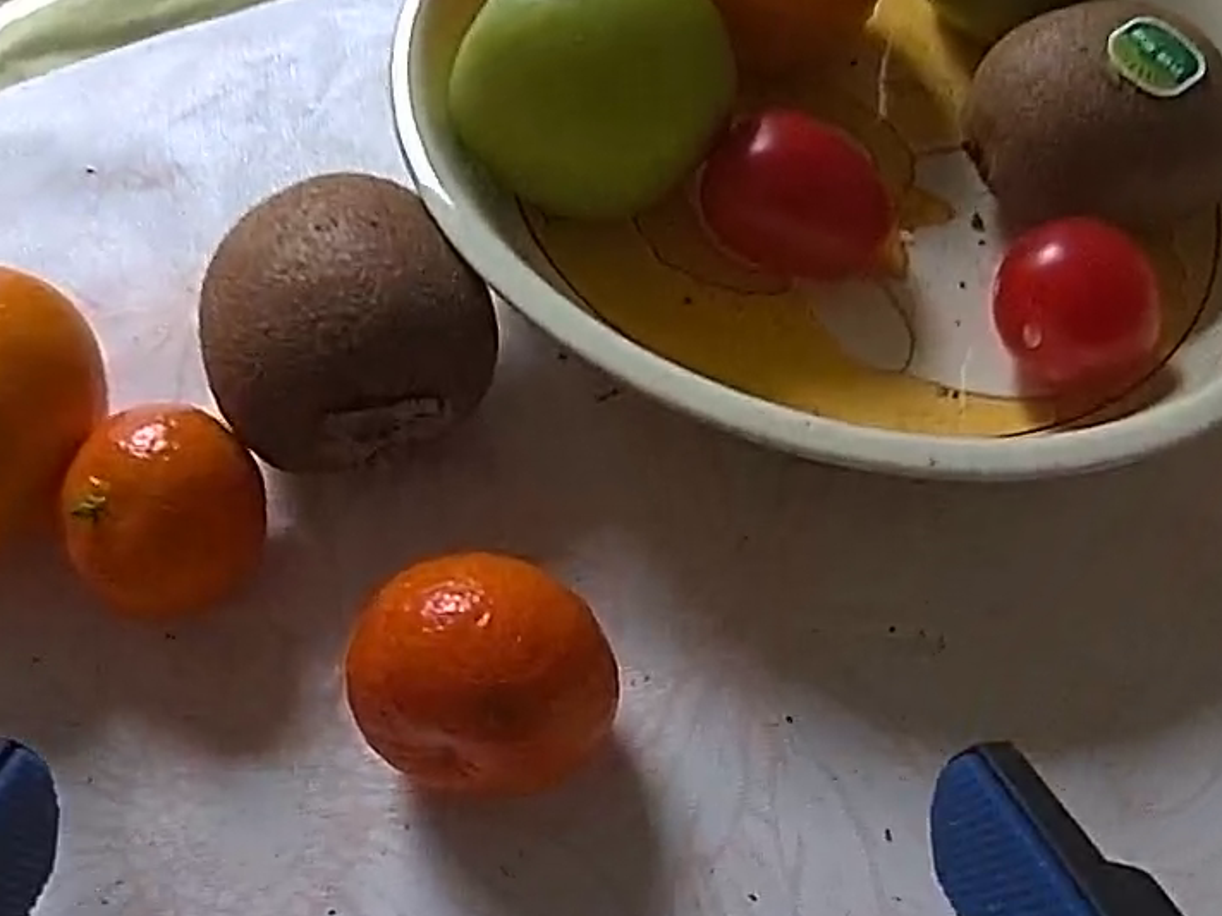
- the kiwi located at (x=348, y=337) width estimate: 4.8 cm.
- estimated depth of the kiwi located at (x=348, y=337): 16.6 cm.
